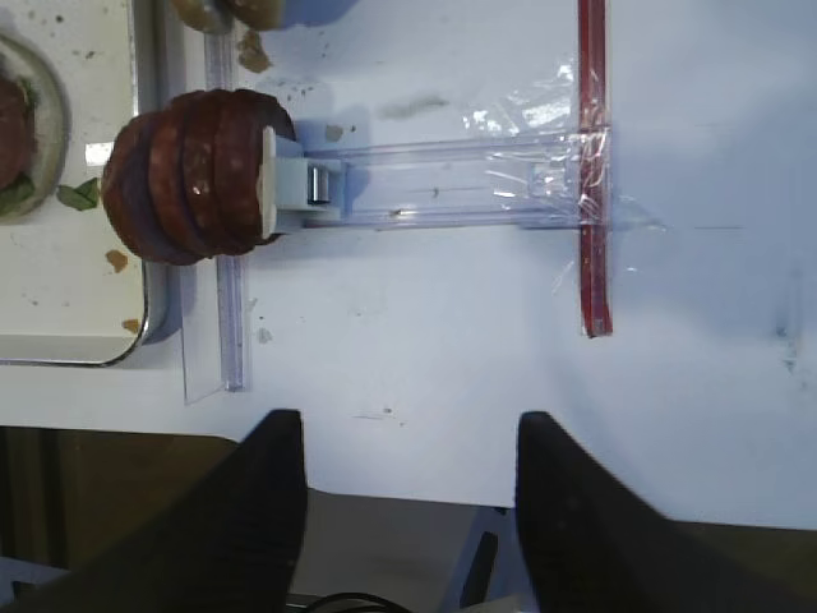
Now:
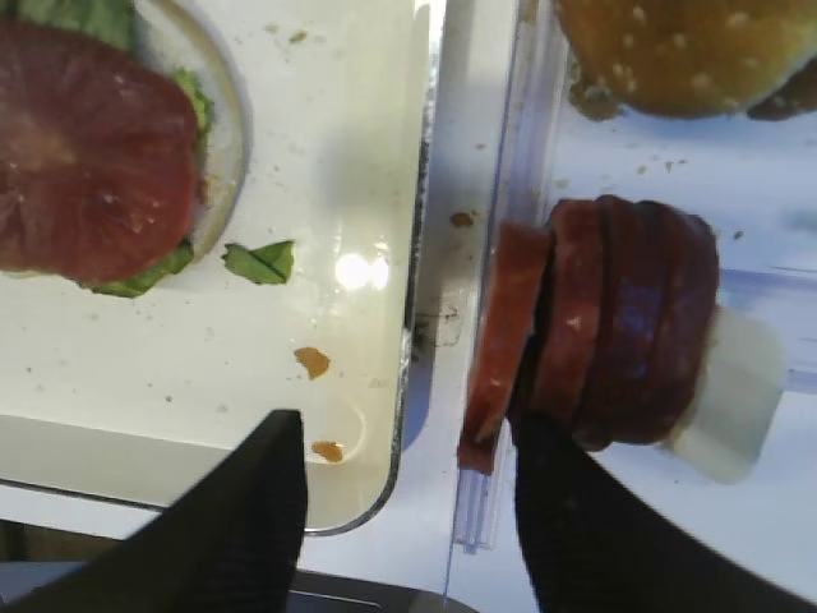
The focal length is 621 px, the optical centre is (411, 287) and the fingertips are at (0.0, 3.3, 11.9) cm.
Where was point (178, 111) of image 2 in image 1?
[12, 95]
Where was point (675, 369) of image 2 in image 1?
[231, 166]
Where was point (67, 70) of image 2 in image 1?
out of view
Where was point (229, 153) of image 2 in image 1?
[49, 122]
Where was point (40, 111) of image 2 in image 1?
out of view
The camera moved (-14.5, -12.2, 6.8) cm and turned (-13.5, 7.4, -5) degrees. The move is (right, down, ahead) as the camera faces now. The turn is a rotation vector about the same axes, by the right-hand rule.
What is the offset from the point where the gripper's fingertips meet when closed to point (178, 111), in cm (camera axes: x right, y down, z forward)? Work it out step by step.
In image 1: (12, 95)
Lens distortion: small
Without the rotation = (12, 95) rotated by (13.5, -7.4, 5) degrees = (-145, -163)
Shift in x = -145 − 178 = -323 px
Pixels from centre = -145 − 411 = -556 px
Depth = (focal length × move right − pixels from centre × move ahead) ÷ shift = (621 × (-14.5) − (-556) × 6.8) ÷ (-323) = (-9004.5 − (-3780.8)) ÷ (-323) = -5223.7 ÷ (-323) = 16.2 cm
Right of the camera = (x − centre x) × depth ÷ focal length = (178 − 411) × 16.2 ÷ 621 = -6.1 cm
Down from the camera = (y − centre y) × depth ÷ focal length = (111 − 287) × 16.2 ÷ 621 = -4.6 cm
From the fingertips = (right, down, depth) − fingertips = (-6.1, -4.6, 16.2) − (0.0, 3.3, 11.9) = (-6.1, -7.9, 4.3) cm
Would closing now pinch that exact spot? no
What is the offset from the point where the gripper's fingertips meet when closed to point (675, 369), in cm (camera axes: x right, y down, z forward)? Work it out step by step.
In image 1: (231, 166)
Lens distortion: small
Without the rotation = (231, 166) rotated by (13.5, -7.4, 5) degrees = (140, -29)
Shift in x = 140 − 675 = -535 px
Pixels from centre = 140 − 411 = -271 px
Depth = (focal length × move right − pixels from centre × move ahead) ÷ shift = (621 × (-14.5) − (-271) × 6.8) ÷ (-535) = (-9004.5 − (-1842.8)) ÷ (-535) = -7161.7 ÷ (-535) = 13.4 cm
Right of the camera = (x − centre x) × depth ÷ focal length = (675 − 411) × 13.4 ÷ 621 = 5.7 cm
Down from the camera = (y − centre y) × depth ÷ focal length = (369 − 287) × 13.4 ÷ 621 = 1.8 cm
From the fingertips = (right, down, depth) − fingertips = (5.7, 1.8, 13.4) − (0.0, 3.3, 11.9) = (5.7, -1.5, 1.5) cm
Would closing now pinch that exact spot? no
